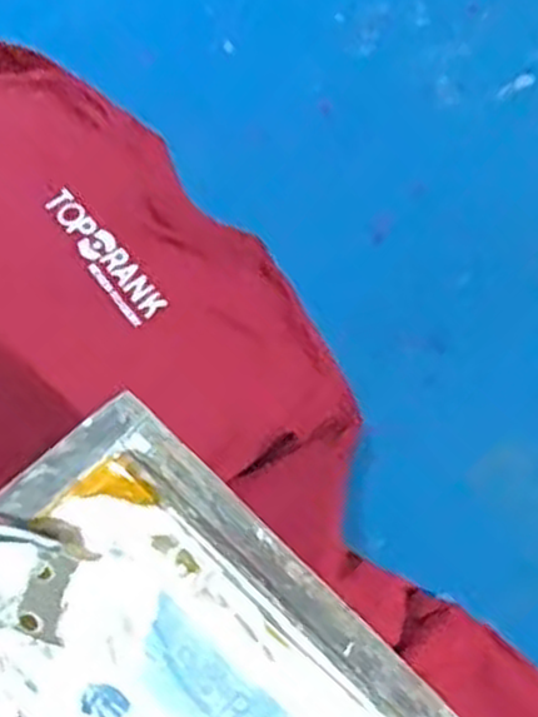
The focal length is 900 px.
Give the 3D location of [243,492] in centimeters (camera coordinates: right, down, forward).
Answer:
(-1.6, 8.5, 56.5)

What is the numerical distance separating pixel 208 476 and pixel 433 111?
1.360ft

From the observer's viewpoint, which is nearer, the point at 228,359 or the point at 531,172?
the point at 228,359

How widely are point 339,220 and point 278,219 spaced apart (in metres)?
0.045

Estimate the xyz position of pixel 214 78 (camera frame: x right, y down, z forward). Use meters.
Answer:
(-0.041, -0.214, 0.774)

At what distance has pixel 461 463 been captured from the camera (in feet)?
1.873

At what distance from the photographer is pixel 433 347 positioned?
628 millimetres

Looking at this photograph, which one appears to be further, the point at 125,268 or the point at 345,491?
the point at 125,268

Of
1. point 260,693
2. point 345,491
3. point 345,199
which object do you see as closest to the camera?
point 260,693

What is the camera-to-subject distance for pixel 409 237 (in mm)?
688

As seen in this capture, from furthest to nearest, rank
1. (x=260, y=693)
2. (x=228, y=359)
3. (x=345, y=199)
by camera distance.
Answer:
(x=345, y=199) > (x=228, y=359) > (x=260, y=693)

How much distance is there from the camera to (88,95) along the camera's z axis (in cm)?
75.8

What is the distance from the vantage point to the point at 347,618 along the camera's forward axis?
45.1cm

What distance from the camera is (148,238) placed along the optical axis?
68.8cm

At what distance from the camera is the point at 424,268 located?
26.37 inches

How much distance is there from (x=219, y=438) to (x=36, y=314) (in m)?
0.160

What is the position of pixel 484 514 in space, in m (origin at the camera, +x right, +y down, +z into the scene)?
(0.136, 0.098, 0.554)

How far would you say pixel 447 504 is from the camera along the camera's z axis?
21.93 inches

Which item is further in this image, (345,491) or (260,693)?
(345,491)

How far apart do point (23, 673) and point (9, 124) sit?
1.480 ft

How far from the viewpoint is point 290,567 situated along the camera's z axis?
456 mm

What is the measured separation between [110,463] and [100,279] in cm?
20.9

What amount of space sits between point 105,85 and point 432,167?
26.2 centimetres
